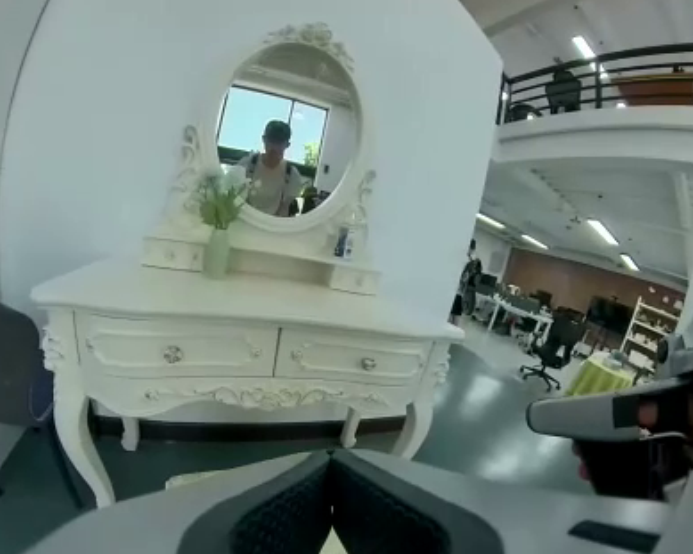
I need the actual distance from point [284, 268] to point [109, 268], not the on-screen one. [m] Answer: Estimated: 0.486 m.
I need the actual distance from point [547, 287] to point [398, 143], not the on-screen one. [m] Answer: Estimated: 6.522 m.
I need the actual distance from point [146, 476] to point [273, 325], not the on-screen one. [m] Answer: Estimated: 0.835 m.
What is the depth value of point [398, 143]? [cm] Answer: 95.1 cm, roughly.
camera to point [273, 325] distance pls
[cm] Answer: It's 50.5 cm away.
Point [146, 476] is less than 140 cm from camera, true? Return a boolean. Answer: True
